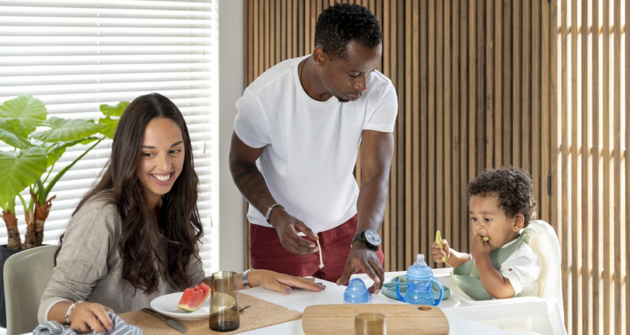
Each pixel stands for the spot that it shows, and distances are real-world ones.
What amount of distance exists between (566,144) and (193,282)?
6.52 ft

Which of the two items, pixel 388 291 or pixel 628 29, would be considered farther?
pixel 628 29

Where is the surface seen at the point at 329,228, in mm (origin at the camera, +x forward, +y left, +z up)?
(2666, -58, -245)

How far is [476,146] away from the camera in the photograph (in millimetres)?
3600

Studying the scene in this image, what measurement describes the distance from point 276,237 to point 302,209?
0.52 ft

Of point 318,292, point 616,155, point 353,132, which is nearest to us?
point 318,292

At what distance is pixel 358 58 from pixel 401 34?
170 cm

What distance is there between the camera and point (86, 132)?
133 inches

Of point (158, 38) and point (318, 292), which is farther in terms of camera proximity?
point (158, 38)

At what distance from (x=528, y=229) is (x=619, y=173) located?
72 centimetres

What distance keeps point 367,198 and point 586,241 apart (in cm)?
132

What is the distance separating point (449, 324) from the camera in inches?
68.1

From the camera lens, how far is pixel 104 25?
4293mm

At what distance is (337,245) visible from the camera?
2693mm

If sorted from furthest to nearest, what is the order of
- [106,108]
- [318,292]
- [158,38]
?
[158,38] > [106,108] > [318,292]

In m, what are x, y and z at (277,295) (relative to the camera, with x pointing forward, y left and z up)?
(2.06, 0.11, -0.40)

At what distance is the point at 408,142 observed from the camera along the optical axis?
3875mm

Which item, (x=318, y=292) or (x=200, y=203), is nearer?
(x=318, y=292)

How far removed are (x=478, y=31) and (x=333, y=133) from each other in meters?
1.37

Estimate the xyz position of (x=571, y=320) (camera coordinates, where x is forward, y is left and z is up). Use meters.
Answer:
(3.29, -1.27, -0.76)

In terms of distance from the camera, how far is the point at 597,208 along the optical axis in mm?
3160

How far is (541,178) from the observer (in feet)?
11.0

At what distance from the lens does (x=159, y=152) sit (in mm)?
2121
